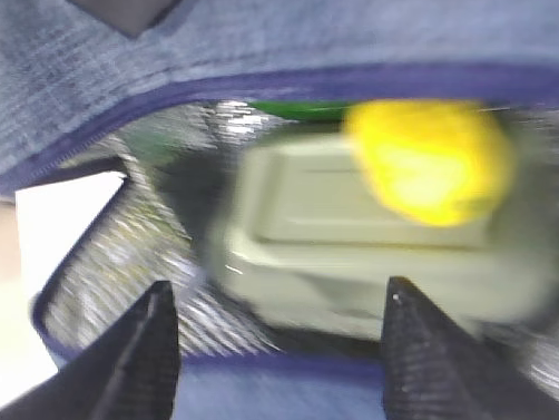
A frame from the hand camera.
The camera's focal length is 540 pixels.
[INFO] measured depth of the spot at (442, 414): 0.083 m
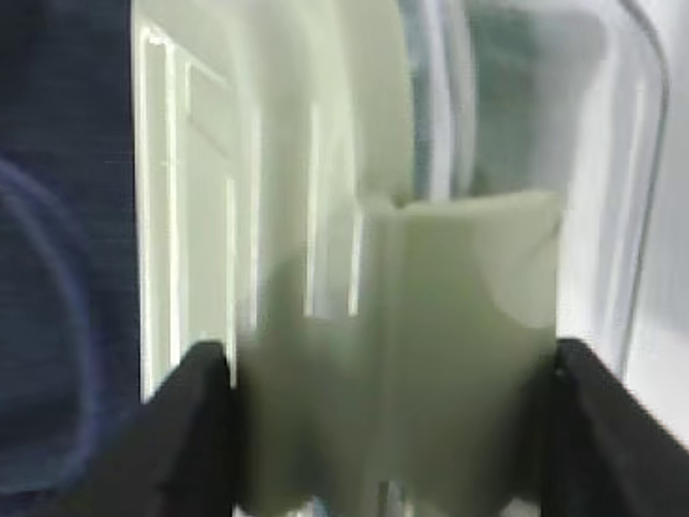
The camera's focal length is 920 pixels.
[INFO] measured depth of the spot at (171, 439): 0.094 m
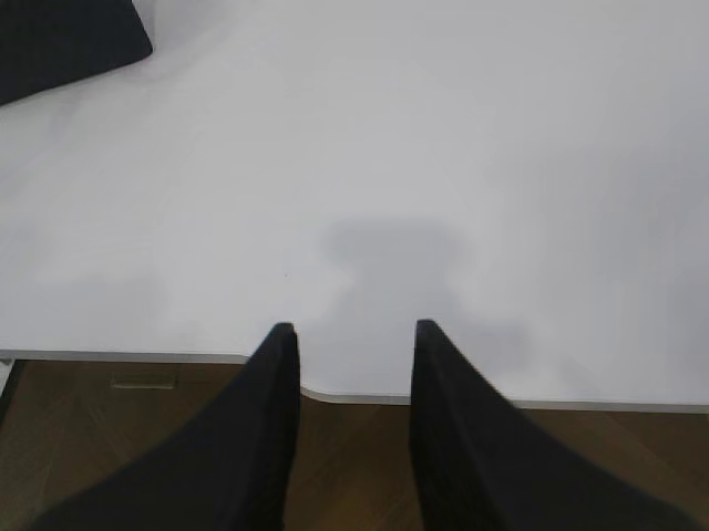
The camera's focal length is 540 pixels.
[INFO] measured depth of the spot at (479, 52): 0.541 m
